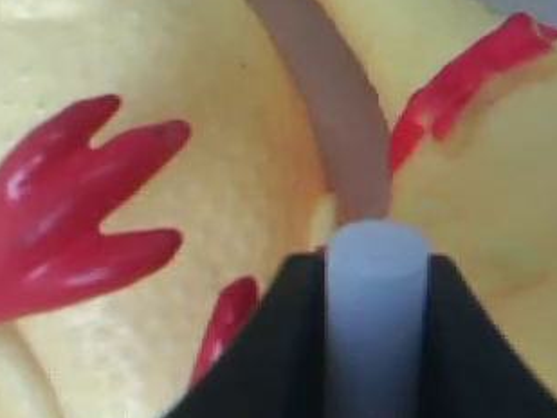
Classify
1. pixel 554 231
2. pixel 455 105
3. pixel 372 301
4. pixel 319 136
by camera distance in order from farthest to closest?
pixel 319 136 → pixel 455 105 → pixel 554 231 → pixel 372 301

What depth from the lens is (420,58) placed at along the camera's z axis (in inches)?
7.06

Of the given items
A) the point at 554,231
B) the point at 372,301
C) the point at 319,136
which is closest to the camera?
the point at 372,301

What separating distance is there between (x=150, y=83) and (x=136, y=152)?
0.045ft

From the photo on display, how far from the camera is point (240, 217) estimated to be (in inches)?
6.87

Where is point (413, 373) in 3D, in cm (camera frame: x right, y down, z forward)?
(1.5, 1.8, 10.1)

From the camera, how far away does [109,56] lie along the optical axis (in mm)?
166

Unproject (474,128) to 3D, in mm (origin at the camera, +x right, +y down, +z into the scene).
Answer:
(35, -14, 155)

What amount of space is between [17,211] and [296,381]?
8.9 cm

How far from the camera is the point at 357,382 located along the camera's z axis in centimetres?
9.7

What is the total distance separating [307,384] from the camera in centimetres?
9.3

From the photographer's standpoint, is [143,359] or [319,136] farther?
[319,136]

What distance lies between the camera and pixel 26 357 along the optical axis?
0.173 metres

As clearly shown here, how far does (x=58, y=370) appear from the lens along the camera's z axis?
0.557 ft

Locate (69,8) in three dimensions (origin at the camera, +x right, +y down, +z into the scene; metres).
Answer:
(-0.039, -0.038, 0.168)

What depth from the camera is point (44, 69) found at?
167mm

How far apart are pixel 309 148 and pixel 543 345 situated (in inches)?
3.36

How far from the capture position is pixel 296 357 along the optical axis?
0.300 feet

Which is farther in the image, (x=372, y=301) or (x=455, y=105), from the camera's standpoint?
(x=455, y=105)

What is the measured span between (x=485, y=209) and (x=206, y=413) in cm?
7.6

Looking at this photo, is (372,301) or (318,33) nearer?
(372,301)

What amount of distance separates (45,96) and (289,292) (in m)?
0.081
